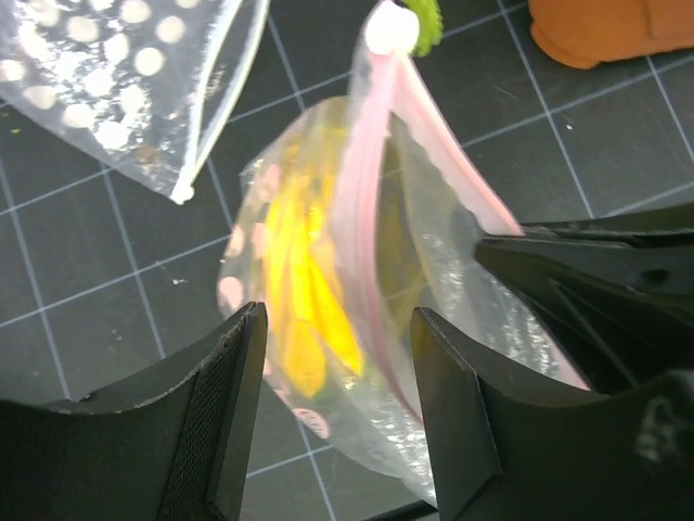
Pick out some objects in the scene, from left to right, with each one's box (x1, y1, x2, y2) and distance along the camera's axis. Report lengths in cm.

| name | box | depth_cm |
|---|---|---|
| white polka dot bag | [0, 0, 269, 204] | 41.8 |
| orange object | [529, 0, 694, 69] | 34.3 |

